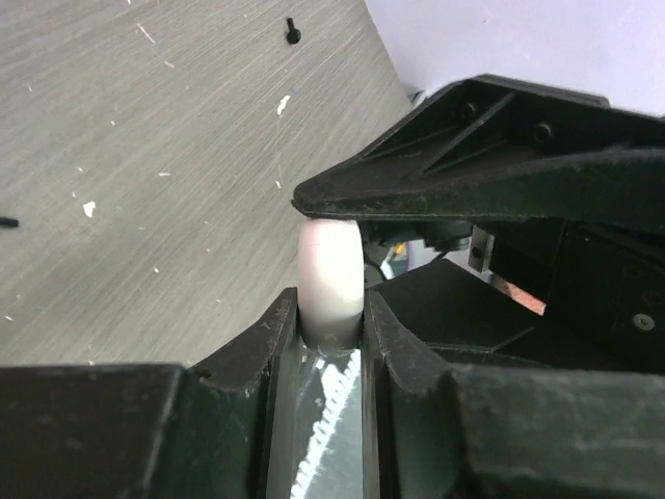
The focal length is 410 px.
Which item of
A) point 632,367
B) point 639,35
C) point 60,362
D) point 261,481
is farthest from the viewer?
point 639,35

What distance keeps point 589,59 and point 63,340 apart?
28.25 inches

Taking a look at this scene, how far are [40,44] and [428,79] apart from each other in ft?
1.942

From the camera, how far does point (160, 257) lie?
313 mm

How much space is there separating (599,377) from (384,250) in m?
0.514

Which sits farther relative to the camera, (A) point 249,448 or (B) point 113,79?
(B) point 113,79

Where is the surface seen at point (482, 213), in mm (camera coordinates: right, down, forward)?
(42, -10, 114)

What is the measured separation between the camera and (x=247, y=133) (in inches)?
15.54

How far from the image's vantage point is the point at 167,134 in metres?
0.329

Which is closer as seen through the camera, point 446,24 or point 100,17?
point 100,17

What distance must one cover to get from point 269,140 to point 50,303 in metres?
0.246

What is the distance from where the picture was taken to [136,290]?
29.5 centimetres

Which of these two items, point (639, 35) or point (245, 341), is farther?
point (639, 35)

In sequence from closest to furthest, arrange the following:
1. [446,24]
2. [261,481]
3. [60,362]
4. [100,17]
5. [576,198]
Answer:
1. [261,481]
2. [576,198]
3. [60,362]
4. [100,17]
5. [446,24]

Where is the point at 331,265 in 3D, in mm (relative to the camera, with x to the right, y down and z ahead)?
(0, 4, 116)

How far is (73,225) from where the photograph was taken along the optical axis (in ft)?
0.879

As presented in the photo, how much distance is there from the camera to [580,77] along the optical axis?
1.984ft

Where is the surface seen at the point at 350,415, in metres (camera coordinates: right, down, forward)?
(0.020, 0.188, 0.464)

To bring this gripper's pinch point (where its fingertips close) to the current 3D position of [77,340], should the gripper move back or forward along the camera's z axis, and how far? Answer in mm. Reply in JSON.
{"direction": "forward", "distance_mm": 113}

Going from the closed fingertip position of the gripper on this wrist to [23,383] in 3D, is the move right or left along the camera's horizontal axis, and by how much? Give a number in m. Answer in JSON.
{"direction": "left", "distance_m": 0.023}

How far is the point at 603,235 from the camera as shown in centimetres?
13.2

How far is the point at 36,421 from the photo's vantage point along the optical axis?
3.1 cm

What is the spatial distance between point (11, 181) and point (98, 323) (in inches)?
4.03

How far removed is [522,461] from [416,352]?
0.058 meters

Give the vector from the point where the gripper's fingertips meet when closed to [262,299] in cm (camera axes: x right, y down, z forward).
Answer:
(-6.5, 2.9, 23.7)

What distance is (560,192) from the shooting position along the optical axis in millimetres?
105

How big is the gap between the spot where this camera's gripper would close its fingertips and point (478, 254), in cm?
8.1
